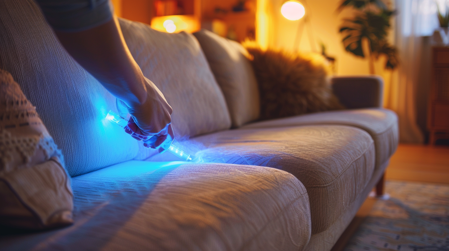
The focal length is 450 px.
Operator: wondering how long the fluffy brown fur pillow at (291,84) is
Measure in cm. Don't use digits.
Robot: forty-eight centimetres
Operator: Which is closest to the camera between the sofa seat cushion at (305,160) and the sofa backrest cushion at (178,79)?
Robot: the sofa seat cushion
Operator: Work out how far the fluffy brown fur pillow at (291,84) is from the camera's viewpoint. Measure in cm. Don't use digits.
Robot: two hundred twelve centimetres
